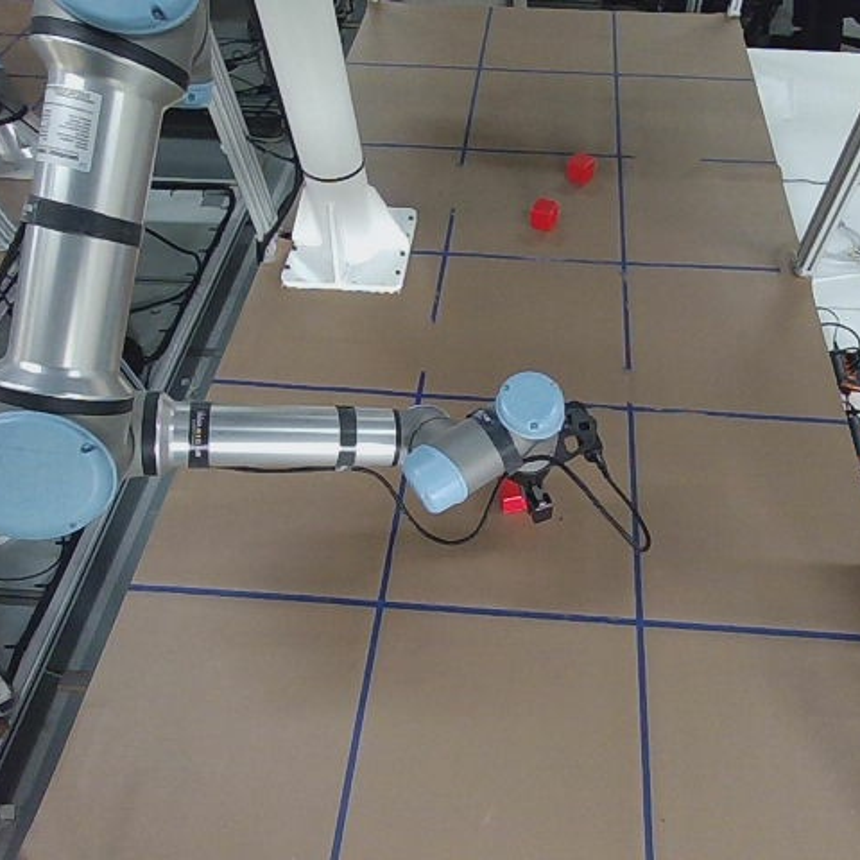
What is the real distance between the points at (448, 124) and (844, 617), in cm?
149.8
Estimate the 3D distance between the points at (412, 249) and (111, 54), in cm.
96.9
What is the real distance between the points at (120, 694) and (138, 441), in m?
0.478
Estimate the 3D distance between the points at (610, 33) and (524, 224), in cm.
96.9
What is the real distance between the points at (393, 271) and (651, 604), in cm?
86.7
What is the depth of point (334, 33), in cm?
108.0
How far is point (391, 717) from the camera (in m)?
0.932
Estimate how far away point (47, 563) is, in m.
1.842
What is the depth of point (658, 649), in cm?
98.3
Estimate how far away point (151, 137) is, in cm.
56.5
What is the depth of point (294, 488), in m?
1.141
